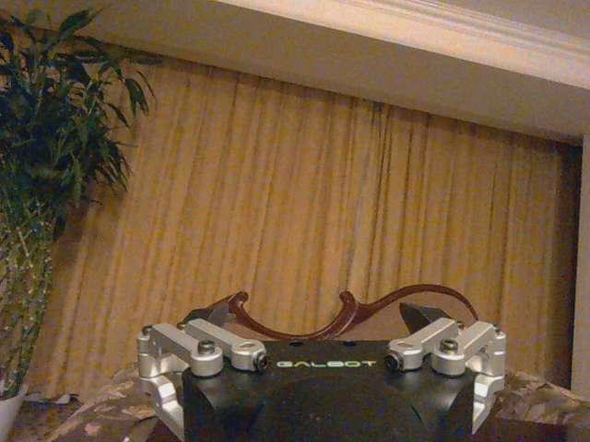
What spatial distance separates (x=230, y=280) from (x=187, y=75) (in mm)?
1413

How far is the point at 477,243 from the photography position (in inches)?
104.70

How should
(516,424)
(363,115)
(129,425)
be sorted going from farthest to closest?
(363,115) > (129,425) > (516,424)

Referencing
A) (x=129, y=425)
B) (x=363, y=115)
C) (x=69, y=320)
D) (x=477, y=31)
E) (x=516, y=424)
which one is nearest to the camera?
(x=516, y=424)

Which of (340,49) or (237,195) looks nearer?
(340,49)

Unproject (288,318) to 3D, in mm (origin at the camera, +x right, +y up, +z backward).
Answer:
(-52, -621, -2422)

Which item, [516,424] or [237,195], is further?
[237,195]

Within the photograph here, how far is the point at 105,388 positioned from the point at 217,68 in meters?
2.102

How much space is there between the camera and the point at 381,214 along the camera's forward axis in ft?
8.377

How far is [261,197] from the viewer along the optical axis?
2445mm

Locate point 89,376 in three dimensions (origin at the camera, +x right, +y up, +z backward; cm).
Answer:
(-125.7, -92.3, -219.5)

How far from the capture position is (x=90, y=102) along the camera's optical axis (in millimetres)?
1775

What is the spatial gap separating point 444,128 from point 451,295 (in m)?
1.357

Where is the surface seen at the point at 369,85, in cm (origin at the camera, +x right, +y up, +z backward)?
(47.3, 90.6, -233.5)

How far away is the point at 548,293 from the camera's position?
269.8cm

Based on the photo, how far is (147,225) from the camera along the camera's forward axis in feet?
7.621

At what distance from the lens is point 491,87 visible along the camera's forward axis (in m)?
2.109

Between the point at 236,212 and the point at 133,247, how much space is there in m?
0.687

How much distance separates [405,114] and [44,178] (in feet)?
7.519

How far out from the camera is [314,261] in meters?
2.465

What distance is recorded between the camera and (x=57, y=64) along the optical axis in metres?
1.769

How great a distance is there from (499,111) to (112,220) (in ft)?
8.608

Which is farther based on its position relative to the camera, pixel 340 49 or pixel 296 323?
pixel 296 323
